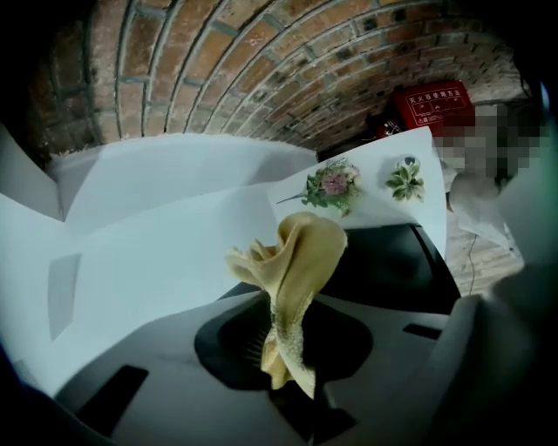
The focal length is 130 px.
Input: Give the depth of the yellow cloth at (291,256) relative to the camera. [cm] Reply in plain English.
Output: Depth: 9.3 centimeters.
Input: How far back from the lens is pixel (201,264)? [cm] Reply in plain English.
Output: The depth is 34.8 centimeters.
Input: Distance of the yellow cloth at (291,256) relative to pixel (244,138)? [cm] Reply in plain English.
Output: approx 53.4 centimeters
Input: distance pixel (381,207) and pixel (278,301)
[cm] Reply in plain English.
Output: It comes to 40.0 centimeters.
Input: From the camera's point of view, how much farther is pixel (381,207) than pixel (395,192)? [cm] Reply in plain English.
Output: My estimate is 7.9 centimeters.
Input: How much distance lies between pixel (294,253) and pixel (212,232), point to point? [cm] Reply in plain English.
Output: Looks like 35.2 centimeters.
